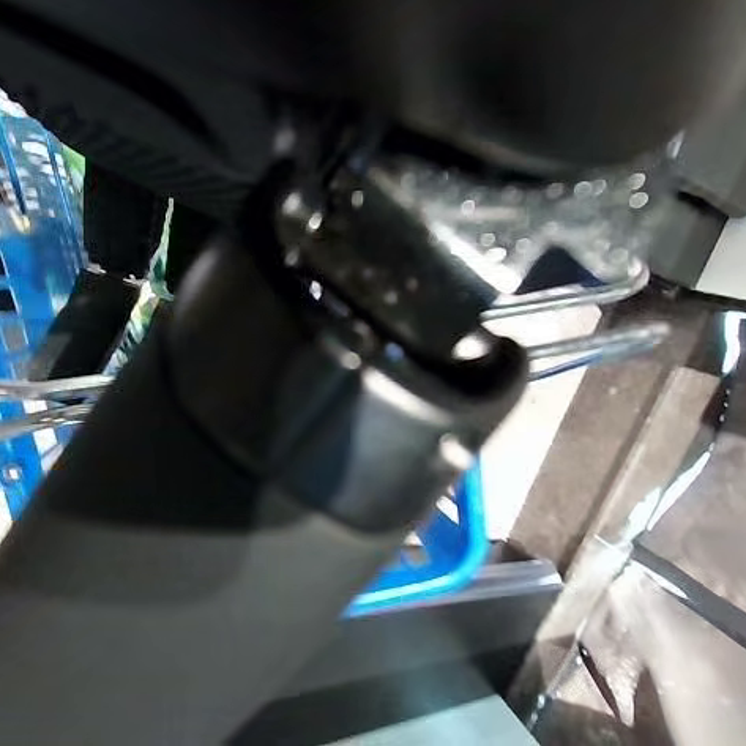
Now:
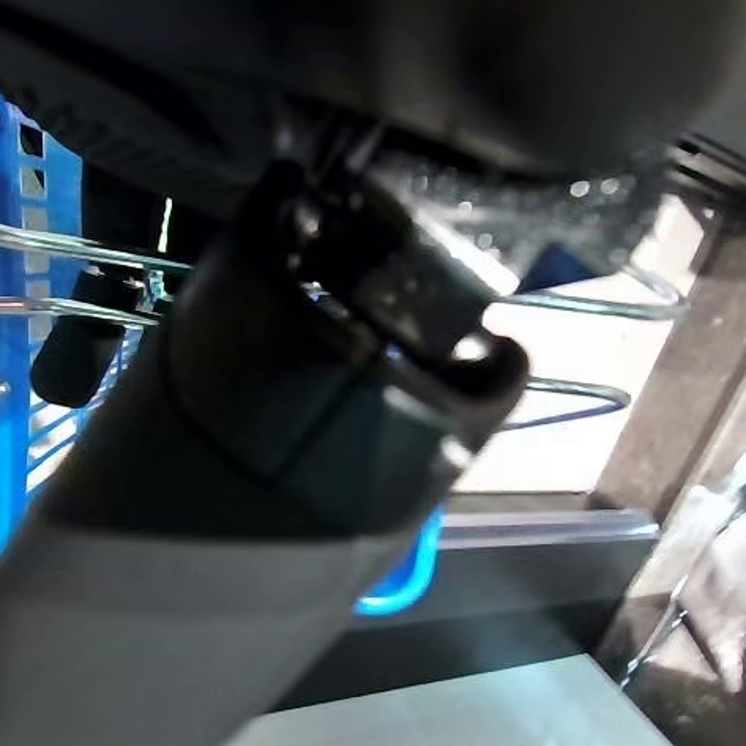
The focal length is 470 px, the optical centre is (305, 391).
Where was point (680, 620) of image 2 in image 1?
[582, 659]
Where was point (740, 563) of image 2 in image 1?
[632, 607]
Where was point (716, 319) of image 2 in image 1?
[612, 389]
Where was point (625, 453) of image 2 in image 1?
[535, 505]
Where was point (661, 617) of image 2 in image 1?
[565, 656]
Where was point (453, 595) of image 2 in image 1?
[378, 652]
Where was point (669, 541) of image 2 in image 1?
[572, 588]
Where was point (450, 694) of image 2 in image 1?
out of view
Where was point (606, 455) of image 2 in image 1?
[519, 506]
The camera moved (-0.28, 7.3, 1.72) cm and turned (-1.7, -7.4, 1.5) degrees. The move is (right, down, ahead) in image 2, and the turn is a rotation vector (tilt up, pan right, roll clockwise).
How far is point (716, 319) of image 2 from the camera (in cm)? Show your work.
In image 1: (612, 389)
Lens distortion: small
Without the rotation = (612, 389) rotated by (1.7, 7.4, -1.5) degrees = (707, 364)
Disparity in y = 364 - 319 = 45 px
Pixels from centre = 364 - 391 = -27 px
Depth = (focal length · move down - pixels from centre · move ahead) / disparity = (470 · 7.3 - (-27) · 1.72) / 45 = (3431 - (-46.44)) / 45 = 3477.44 / 45 = 77.3 cm
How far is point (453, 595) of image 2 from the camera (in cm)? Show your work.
In image 1: (378, 652)
Lens distortion: small
Without the rotation = (378, 652) rotated by (1.7, 7.4, -1.5) degrees = (447, 639)
Disparity in y = 639 - 595 = 44 px
Pixels from centre = 639 - 391 = 248 px
Depth = (focal length · move down - pixels from centre · move ahead) / disparity = (470 · 7.3 - 248 · 1.72) / 44 = (3431 - 426.56) / 44 = 3004.44 / 44 = 68.3 cm
